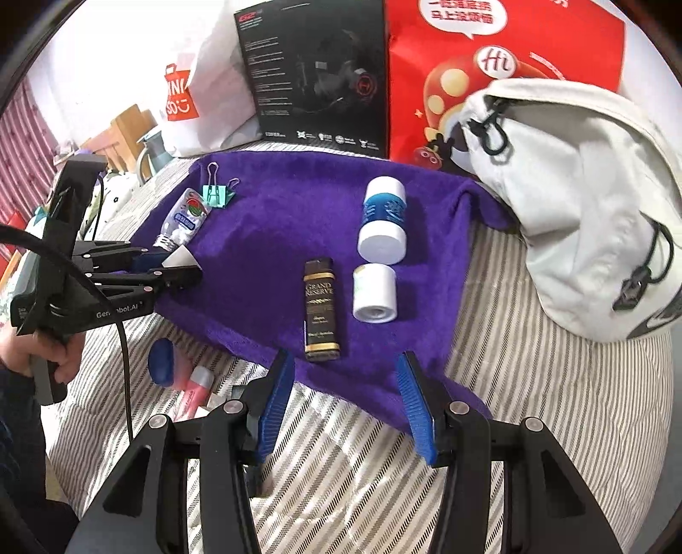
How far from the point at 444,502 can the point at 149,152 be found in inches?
27.71

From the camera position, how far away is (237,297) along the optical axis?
20.6 centimetres

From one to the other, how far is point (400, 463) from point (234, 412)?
117 mm

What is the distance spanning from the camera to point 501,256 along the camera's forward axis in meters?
0.211

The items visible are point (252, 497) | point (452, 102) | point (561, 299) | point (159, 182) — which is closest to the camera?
point (252, 497)

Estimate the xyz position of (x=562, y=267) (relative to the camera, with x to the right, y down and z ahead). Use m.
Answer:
(0.154, -0.016, 0.140)

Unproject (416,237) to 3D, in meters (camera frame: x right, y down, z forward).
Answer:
(0.062, -0.047, 0.221)

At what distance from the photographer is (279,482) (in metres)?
0.132

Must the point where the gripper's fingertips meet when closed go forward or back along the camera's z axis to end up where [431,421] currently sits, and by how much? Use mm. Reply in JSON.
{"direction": "back", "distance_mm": 59}

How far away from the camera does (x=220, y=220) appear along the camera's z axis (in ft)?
0.858

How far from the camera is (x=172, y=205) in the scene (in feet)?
0.857

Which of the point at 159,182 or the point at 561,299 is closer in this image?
the point at 561,299

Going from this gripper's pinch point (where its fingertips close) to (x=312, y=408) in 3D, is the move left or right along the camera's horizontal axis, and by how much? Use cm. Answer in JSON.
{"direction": "left", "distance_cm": 2.3}

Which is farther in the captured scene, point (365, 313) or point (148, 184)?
point (148, 184)

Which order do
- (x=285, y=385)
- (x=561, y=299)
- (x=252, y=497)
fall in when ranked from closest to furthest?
(x=285, y=385) < (x=252, y=497) < (x=561, y=299)

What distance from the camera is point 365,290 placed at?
16.8 centimetres

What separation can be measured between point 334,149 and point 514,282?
0.281 meters

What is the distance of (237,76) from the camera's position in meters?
0.260

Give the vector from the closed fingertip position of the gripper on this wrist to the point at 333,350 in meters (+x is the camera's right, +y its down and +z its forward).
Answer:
(-0.010, 0.002, 0.036)

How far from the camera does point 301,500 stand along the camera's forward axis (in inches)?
4.91

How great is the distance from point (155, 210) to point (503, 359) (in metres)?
0.385

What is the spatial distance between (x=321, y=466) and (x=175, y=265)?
0.203m

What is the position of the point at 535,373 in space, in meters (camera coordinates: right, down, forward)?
(0.142, 0.063, 0.153)

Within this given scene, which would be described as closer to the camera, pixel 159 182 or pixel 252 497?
pixel 252 497

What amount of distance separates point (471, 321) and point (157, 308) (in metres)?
0.250

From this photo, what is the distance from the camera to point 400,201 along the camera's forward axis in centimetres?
20.5

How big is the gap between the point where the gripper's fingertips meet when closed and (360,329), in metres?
0.054
